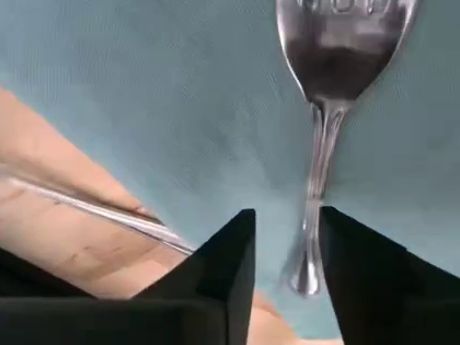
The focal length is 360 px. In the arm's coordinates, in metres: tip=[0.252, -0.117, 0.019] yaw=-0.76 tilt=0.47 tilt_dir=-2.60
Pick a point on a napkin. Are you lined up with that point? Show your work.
Napkin: pixel (142, 104)
Where the gripper would land: (290, 190)
Error right in the image ≈ -0.047 m
Error up in the image ≈ 0.027 m
Image right, in the arm's axes = (cos(yaw), sin(yaw)) = (cos(-0.76), sin(-0.76)) = (0.725, -0.689)
Image up, in the arm's axes = (-sin(yaw), cos(yaw)) = (0.689, 0.725)
Move = error right · image right + error up · image up = -0.047 · (0.725, -0.689) + 0.027 · (0.689, 0.725) = (-0.015, 0.052) m
Target = tip + move = (0.252, -0.117) + (-0.015, 0.052) = (0.237, -0.065) m
Length of the move = √((-0.015)² + 0.052²) = 0.054 m
Lined up (within 0.02 m)? 0.054 ≥ 0.02, so no
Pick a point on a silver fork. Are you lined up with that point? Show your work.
Silver fork: pixel (331, 82)
Where the gripper would land: (290, 190)
Error right in the image ≈ 0.007 m
Error up in the image ≈ 0.042 m
Image right, in the arm's axes = (cos(yaw), sin(yaw)) = (cos(-0.76), sin(-0.76)) = (0.725, -0.689)
Image up, in the arm's axes = (-sin(yaw), cos(yaw)) = (0.689, 0.725)
Move = error right · image right + error up · image up = 0.007 · (0.725, -0.689) + 0.042 · (0.689, 0.725) = (0.034, 0.026) m
Target = tip + move = (0.252, -0.117) + (0.034, 0.026) = (0.286, -0.091) m
Length of the move = √(0.034² + 0.026²) = 0.043 m
Lined up (within 0.02 m)? 0.043 ≥ 0.02, so no
